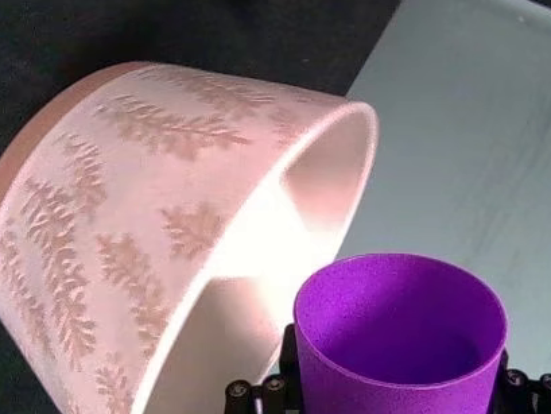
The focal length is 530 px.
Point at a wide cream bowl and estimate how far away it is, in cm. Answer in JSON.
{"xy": [100, 213], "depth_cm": 12.3}
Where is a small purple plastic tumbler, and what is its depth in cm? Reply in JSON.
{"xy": [395, 360], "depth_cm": 16.1}
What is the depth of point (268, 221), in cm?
23.4
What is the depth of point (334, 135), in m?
0.199
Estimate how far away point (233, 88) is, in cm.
15.4
